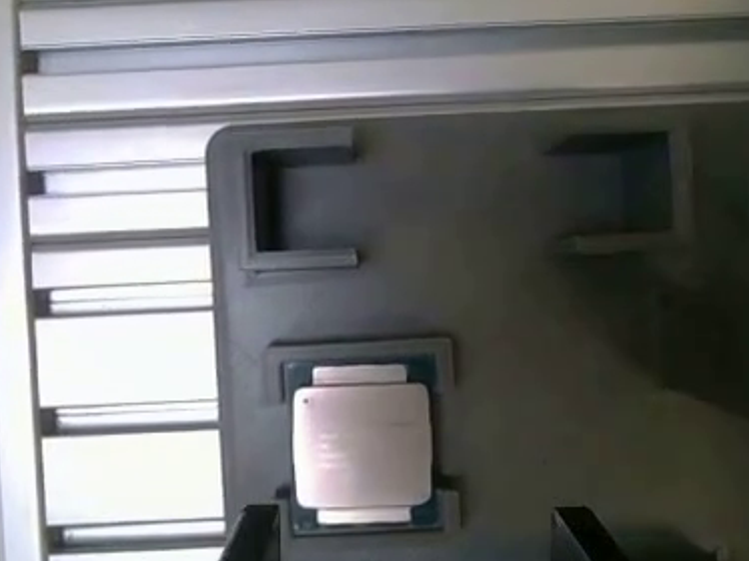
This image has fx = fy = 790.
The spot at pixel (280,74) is 0.0 cm above the work surface.
